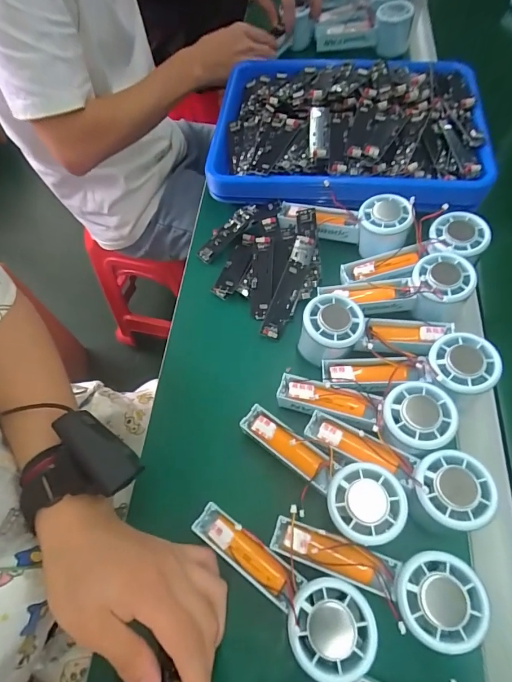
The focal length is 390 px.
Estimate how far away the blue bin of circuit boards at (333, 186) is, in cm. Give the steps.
Edge pixels: (208, 151), (495, 157)
Real size ≈ 37.0 cm
Size in the image = sqrt((495 - 208)^2 + (157 - 151)^2) = 287 px
Depth = focal length * real size / size in the image = 390 * 37.0 / 287 = 50.3 cm
